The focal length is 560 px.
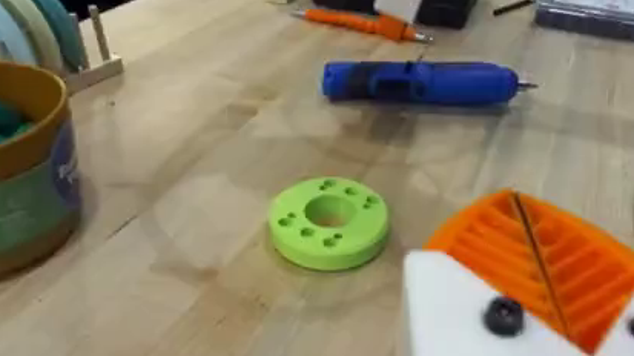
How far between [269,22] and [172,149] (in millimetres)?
325

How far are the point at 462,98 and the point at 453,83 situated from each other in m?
0.020

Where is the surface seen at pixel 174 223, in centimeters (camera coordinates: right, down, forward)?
(-10.6, 3.4, 43.4)

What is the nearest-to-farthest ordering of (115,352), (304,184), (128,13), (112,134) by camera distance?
(115,352), (304,184), (112,134), (128,13)

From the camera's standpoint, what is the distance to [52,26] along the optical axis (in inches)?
21.97

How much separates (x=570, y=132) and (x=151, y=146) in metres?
0.406

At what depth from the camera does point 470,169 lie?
19.35 inches

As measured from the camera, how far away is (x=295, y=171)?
48.9cm

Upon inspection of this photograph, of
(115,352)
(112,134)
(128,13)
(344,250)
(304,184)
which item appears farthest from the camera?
(128,13)

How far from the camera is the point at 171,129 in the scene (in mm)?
543

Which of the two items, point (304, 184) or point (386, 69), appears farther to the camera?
point (386, 69)

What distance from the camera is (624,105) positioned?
0.593 meters

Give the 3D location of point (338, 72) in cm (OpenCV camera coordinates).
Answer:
(2.3, -10.7, 57.2)

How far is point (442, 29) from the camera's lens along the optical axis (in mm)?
766

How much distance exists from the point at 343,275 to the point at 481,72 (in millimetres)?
286

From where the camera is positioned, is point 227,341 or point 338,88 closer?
point 227,341

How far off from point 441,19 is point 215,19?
30.9cm

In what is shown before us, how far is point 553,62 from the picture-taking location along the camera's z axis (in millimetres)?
681

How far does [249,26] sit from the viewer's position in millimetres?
757

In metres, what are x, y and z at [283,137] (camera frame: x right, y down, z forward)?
(-0.031, -0.038, 0.534)

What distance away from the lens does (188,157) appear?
1.663 feet

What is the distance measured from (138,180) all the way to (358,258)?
20.5cm

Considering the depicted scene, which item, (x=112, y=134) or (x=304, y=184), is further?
(x=112, y=134)
